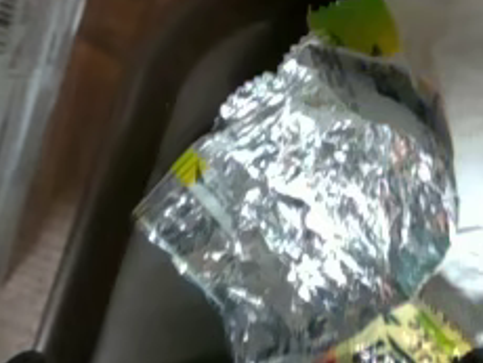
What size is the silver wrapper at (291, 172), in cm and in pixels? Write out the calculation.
Physical span ~ 6.7 cm
Opposite edges: (236, 93), (387, 310)
Span in the image = sqrt((387 - 236)**2 + (310 - 93)**2) = 264 px
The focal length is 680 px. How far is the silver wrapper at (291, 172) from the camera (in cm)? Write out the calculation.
Distance = focal length * physical span / span in the image = 680 * 6.7 / 264 = 17.3 cm
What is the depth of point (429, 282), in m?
0.181
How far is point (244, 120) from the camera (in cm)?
17.2
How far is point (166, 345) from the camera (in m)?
0.190
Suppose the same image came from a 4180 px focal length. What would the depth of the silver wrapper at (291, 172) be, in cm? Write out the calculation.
Distance = focal length * physical span / span in the image = 4180 * 6.7 / 264 = 106.1 cm
